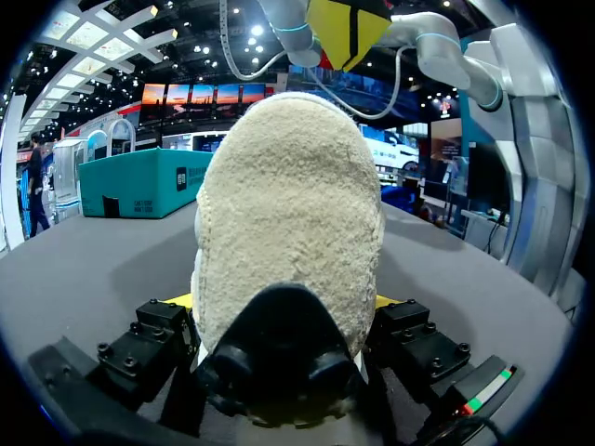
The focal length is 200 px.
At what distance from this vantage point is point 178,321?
0.221ft

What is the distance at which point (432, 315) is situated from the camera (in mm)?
119

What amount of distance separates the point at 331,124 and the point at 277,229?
46 mm

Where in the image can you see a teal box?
(140, 181)

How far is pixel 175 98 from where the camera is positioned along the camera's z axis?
12.943 feet

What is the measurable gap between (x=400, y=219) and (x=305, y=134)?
426 mm

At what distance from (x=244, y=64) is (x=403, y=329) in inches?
223.27

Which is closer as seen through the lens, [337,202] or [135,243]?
[337,202]

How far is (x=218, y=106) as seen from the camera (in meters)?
4.380

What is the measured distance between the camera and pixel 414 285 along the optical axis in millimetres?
164

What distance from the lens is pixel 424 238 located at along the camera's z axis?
0.297m

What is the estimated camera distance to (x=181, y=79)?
3.750m

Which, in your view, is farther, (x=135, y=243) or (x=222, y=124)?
(x=222, y=124)

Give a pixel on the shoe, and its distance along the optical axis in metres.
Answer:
[289,214], 0.066 metres

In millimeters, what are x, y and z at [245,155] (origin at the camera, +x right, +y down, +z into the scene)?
(-16, -24, 67)

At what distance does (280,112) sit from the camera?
0.067 meters

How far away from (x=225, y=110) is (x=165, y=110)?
1796 millimetres

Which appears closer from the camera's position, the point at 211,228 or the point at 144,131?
the point at 211,228

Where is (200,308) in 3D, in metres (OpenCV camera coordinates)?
(-0.034, 0.032, 0.063)
